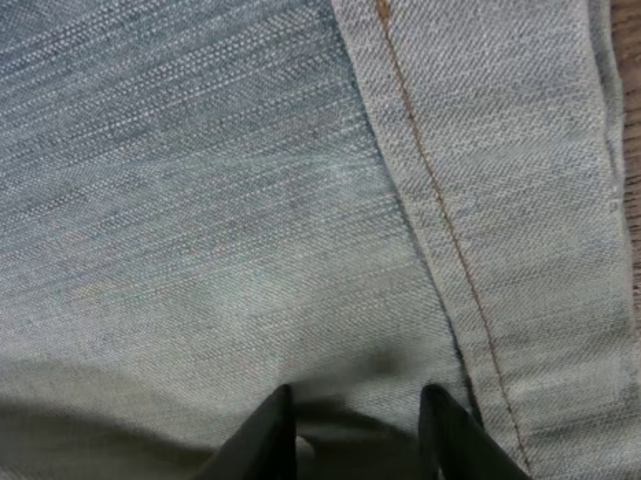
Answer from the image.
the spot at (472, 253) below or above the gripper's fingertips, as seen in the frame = above
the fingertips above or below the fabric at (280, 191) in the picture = below
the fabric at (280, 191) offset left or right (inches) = left 0.6
